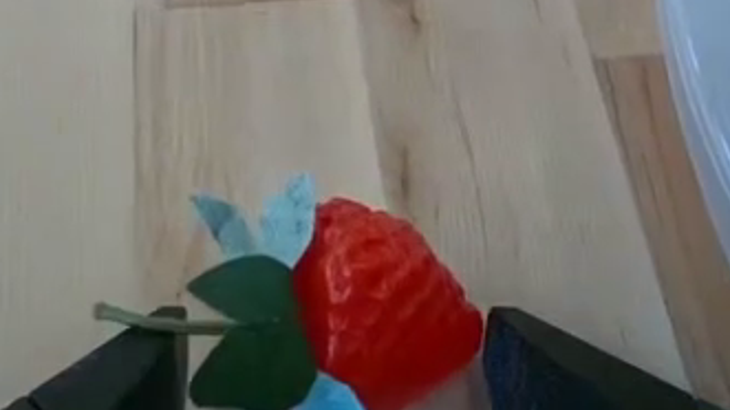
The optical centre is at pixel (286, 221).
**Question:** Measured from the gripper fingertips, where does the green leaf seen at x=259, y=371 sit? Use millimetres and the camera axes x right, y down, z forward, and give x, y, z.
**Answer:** (-14, 2, -8)

